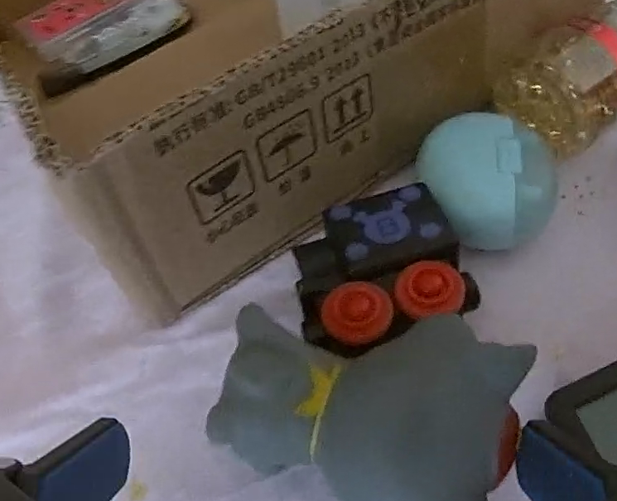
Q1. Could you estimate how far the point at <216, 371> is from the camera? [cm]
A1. 19.0

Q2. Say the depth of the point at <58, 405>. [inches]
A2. 7.3

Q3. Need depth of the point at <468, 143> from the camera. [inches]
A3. 8.2

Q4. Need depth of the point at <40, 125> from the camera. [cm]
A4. 15.8

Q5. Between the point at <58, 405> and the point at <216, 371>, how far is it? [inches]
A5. 2.2

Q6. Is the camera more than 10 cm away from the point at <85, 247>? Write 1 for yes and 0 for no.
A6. 1

